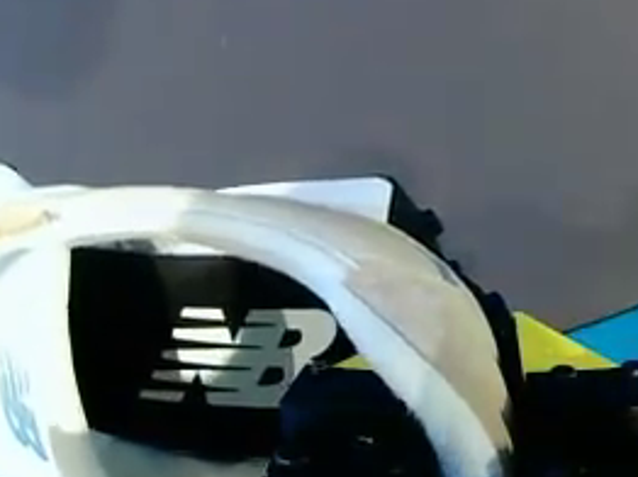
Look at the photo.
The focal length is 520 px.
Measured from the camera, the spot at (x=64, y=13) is 0.382 metres away.
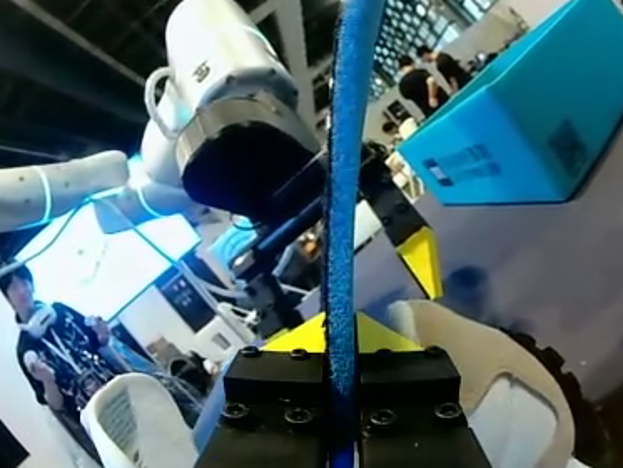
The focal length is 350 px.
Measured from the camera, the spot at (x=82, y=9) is 3.485 metres away.
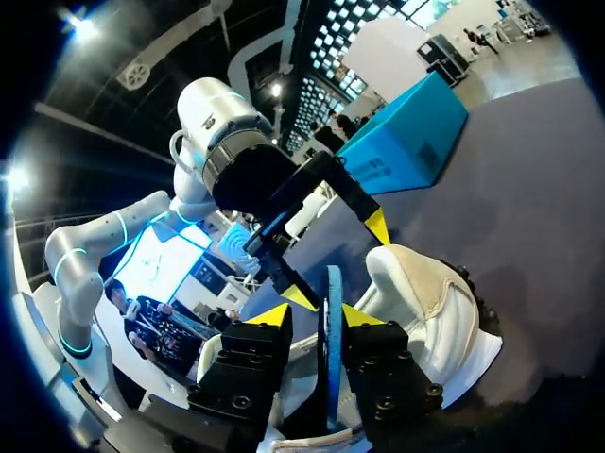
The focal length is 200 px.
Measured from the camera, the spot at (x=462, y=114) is 0.326 metres away.
